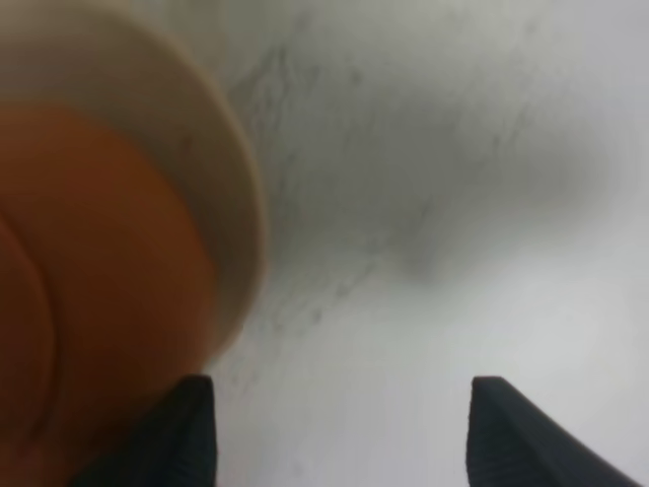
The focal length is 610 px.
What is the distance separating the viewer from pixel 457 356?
17.2 centimetres

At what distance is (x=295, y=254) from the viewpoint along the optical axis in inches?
6.71

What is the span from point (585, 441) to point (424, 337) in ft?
0.174

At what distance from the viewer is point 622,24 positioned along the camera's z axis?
0.150 m

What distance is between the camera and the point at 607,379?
168 millimetres

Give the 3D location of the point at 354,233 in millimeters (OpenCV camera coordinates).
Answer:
(7, -3, 168)

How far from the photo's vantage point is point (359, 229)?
0.167 metres

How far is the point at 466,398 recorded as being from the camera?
0.174 meters

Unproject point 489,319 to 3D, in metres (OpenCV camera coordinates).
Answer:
(0.044, 0.020, 0.168)

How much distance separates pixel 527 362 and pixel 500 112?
0.223ft

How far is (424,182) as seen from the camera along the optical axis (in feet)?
0.535

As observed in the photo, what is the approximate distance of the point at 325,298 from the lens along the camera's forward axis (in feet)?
0.566

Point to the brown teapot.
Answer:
(92, 285)

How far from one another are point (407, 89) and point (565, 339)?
0.259 feet

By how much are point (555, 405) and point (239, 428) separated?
0.090m
